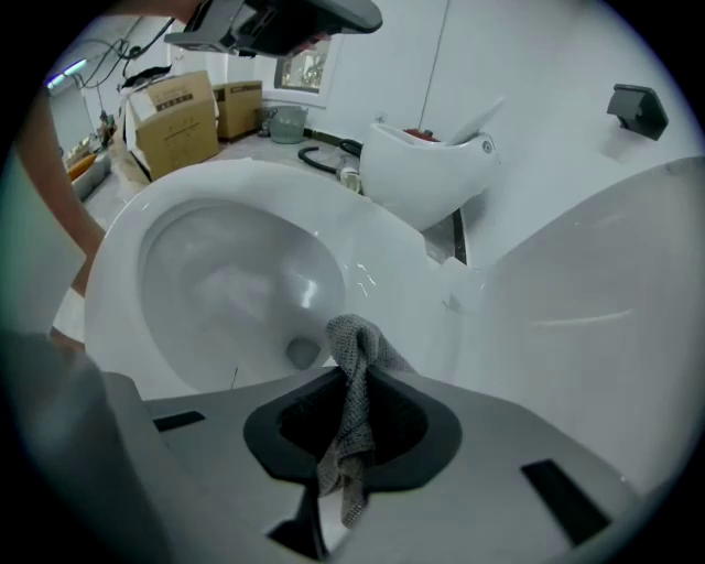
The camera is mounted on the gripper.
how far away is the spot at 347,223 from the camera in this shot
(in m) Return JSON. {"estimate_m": 0.20}
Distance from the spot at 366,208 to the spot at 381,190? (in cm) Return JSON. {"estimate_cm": 77}
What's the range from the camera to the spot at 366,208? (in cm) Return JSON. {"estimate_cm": 20}
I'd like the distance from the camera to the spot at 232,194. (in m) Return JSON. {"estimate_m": 0.19}
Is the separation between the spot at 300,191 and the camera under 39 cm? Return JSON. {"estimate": true}
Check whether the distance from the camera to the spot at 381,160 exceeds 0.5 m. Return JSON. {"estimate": true}
